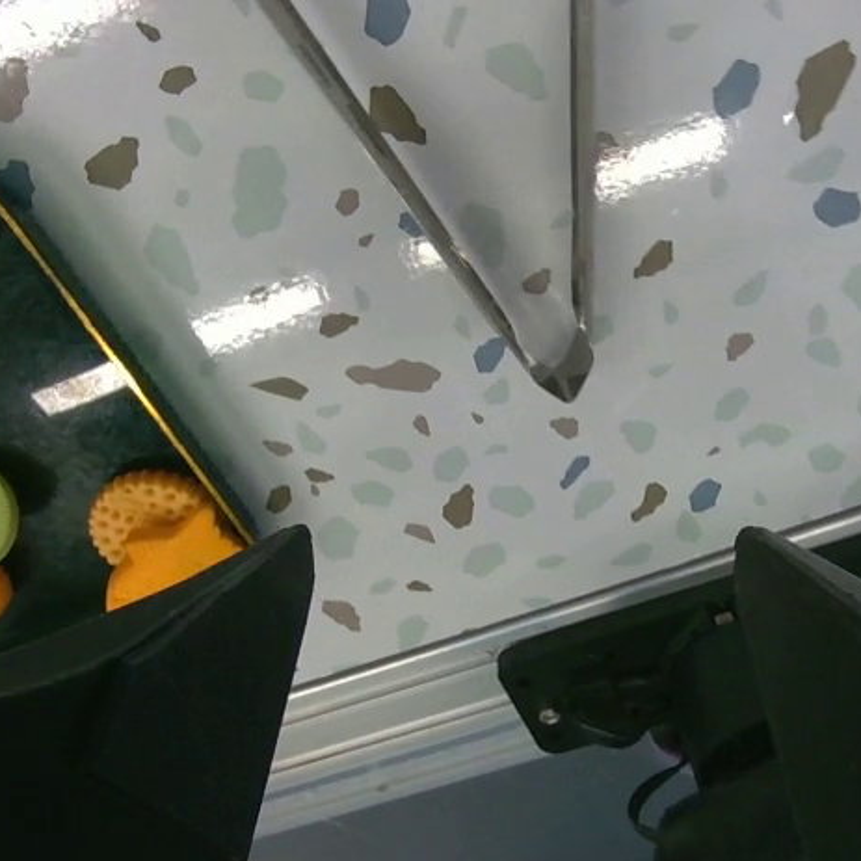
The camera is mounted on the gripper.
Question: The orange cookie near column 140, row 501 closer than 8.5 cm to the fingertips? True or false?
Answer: false

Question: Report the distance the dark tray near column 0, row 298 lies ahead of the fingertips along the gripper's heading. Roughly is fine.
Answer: I'd say 10 cm.

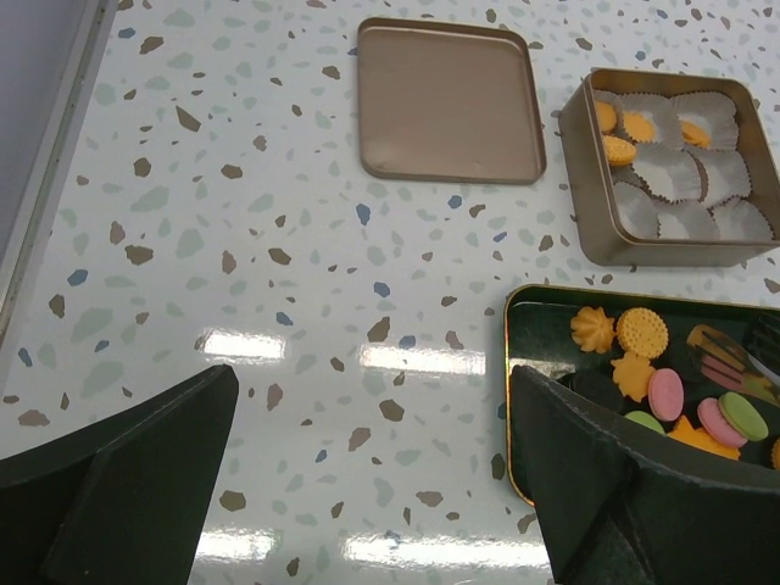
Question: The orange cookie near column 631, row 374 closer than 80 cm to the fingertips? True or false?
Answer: true

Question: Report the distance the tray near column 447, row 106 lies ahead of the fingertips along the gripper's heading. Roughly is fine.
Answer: I'd say 38 cm.

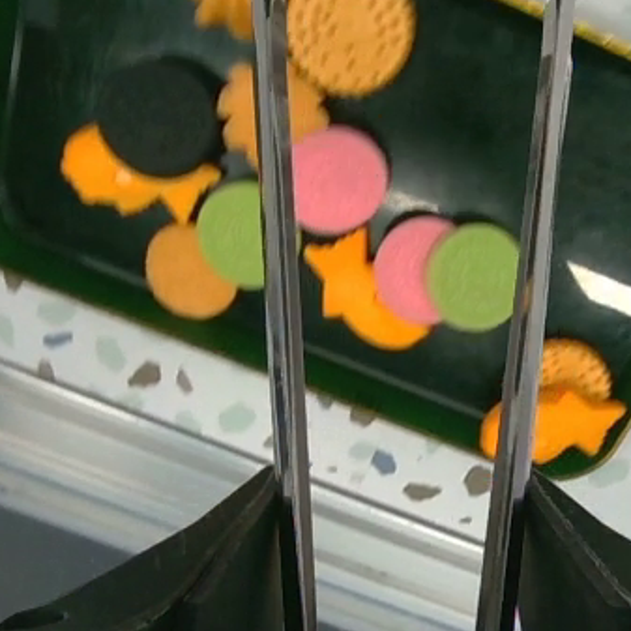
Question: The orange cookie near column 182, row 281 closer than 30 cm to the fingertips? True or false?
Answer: true

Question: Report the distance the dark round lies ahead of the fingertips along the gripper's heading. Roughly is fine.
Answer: I'd say 18 cm.

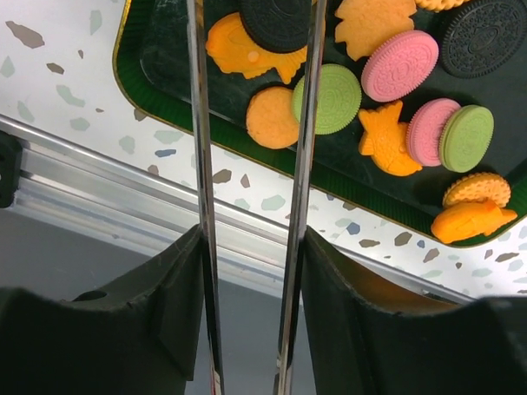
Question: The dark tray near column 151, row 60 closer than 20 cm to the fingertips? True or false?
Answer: true

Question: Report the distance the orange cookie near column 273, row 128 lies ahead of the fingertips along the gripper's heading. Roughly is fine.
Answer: I'd say 10 cm.

